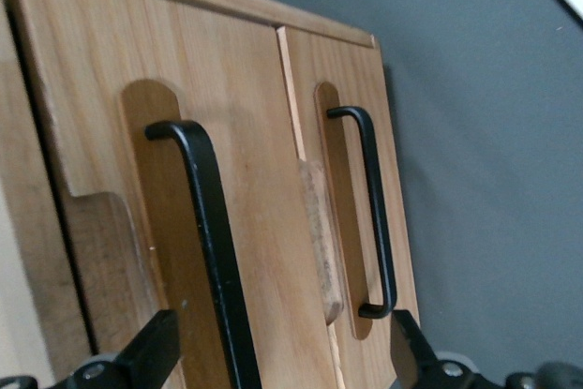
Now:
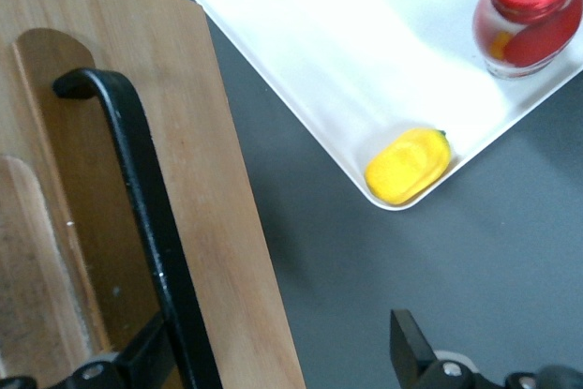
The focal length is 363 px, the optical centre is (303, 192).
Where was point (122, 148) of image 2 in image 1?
moved
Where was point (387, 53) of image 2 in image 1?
out of view
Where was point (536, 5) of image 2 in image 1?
out of view
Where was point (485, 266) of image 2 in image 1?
out of view
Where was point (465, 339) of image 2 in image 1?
out of view
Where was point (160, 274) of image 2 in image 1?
moved
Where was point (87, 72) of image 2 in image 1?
moved
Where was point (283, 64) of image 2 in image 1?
out of view
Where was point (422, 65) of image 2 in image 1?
out of view
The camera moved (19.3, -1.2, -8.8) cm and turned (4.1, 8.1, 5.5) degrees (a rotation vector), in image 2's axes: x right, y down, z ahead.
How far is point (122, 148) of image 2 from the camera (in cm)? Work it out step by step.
Same point in image 1: it moved, so can't triangulate
Estimated depth ≈ 11.4 cm
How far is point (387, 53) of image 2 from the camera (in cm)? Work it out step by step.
Same point in image 1: out of view, so can't triangulate
Estimated depth ≈ 33.3 cm
